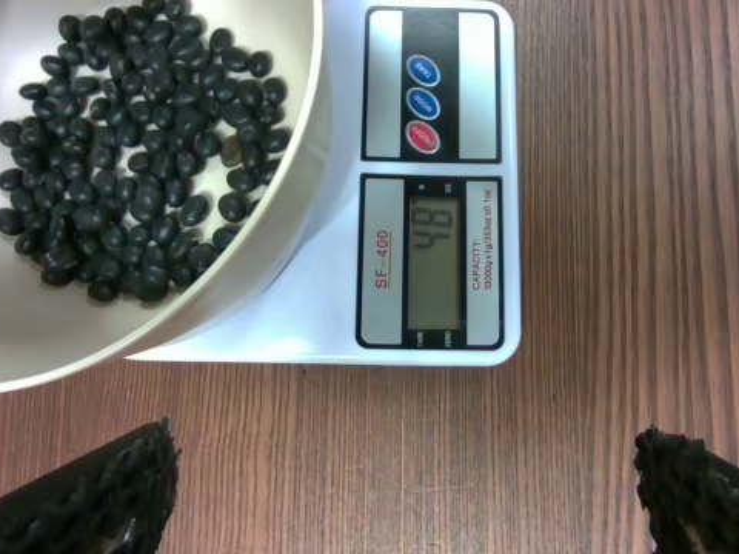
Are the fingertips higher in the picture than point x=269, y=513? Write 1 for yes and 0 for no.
1.

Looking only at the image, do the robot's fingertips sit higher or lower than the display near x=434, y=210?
Lower.

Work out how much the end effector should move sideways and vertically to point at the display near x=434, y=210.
Right: 0.2 inches / up: 0.4 inches.

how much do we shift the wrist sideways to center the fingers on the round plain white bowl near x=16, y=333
Left: 5.1 inches.

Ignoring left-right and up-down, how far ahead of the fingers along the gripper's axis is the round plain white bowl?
Approx. 2.5 inches.

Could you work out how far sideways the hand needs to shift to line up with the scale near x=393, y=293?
Left: 0.4 inches.

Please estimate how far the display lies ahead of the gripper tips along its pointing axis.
Approx. 4.6 inches.

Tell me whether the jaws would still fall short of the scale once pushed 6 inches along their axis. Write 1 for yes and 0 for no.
0

